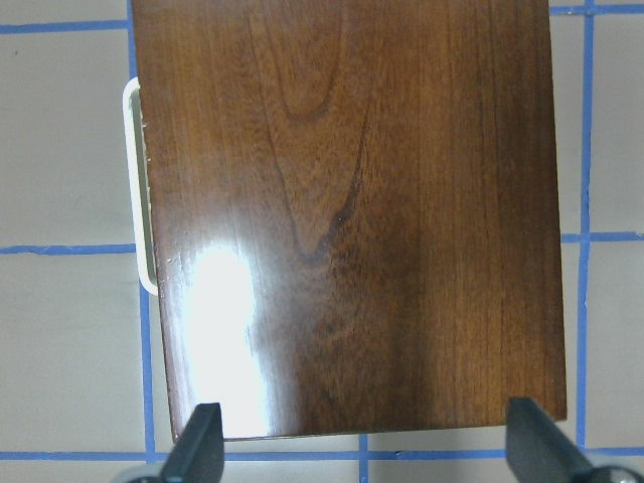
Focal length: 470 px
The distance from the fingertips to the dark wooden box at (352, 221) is 15.5 cm.
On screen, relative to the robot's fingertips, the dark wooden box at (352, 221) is higher.
